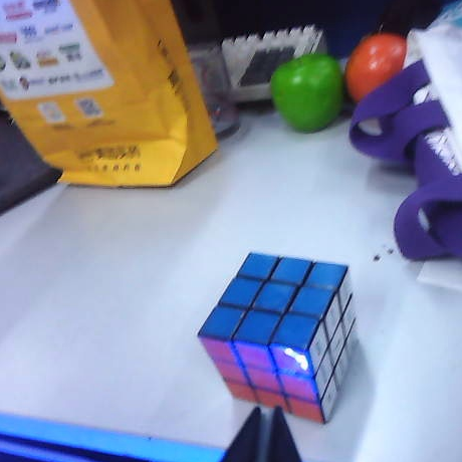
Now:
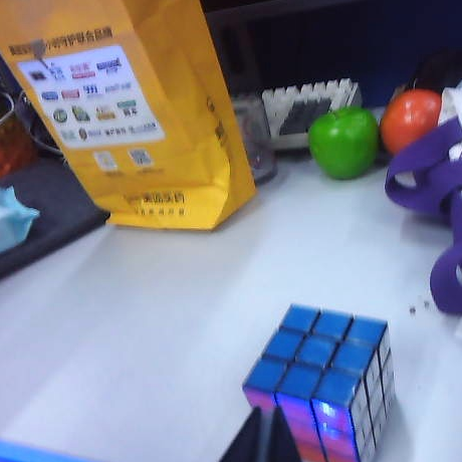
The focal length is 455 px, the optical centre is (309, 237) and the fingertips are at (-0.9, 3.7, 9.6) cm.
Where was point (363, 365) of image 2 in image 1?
[322, 307]
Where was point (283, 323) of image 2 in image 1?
[241, 271]
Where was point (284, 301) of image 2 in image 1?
[245, 252]
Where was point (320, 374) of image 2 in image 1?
[279, 319]
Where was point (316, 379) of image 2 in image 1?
[275, 323]
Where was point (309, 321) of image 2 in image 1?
[268, 268]
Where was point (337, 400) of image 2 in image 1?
[297, 343]
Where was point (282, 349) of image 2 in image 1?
[240, 296]
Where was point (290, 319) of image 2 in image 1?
[249, 267]
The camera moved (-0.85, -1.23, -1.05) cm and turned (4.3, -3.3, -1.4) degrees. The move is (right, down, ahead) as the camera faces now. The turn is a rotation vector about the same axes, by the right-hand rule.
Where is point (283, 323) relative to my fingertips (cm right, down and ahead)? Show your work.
In image 1: (241, 271)
Lens distortion: small
With the camera's turn undone = (241, 271) rotated by (-4.3, 3.3, 1.4) degrees = (266, 304)
Parallax in y = 304 - 323 = -19 px
Pixels from centre = 304 - 237 = 67 px
Depth = (focal length * move down - pixels from centre * move ahead) / parallax = (455 * (-1.23) - 67 * (-1.05)) / (-19) = (-559.65 - (-70.35)) / (-19) = -489.3 / (-19) = 25.8 cm
Right of the camera = (x - centre x) * depth / focal length = (283 - 309) * 25.8 / 455 = -1.5 cm
Down from the camera = (y - centre y) * depth / focal length = (323 - 237) * 25.8 / 455 = 4.9 cm
From the fingertips = (right, down, depth) - fingertips = (-1.5, 4.9, 25.8) - (-0.9, 3.7, 9.6) = (-0.6, 1.2, 16.2) cm
Between the fingers? no
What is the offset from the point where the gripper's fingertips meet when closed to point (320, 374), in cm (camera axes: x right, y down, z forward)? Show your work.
In image 1: (279, 319)
Lens distortion: small
With the camera's turn undone = (279, 319) rotated by (-4.3, 3.3, 1.4) degrees = (303, 354)
Parallax in y = 354 - 374 = -20 px
Pixels from centre = 354 - 237 = 117 px
Depth = (focal length * move down - pixels from centre * move ahead) / parallax = (455 * (-1.23) - 117 * (-1.05)) / (-20) = (-559.65 - (-122.85)) / (-20) = -436.8 / (-20) = 21.8 cm
Right of the camera = (x - centre x) * depth / focal length = (320 - 309) * 21.8 / 455 = 0.5 cm
Down from the camera = (y - centre y) * depth / focal length = (374 - 237) * 21.8 / 455 = 6.6 cm
From the fingertips = (right, down, depth) - fingertips = (0.5, 6.6, 21.8) - (-0.9, 3.7, 9.6) = (1.4, 2.9, 12.2) cm
Between the fingers? no
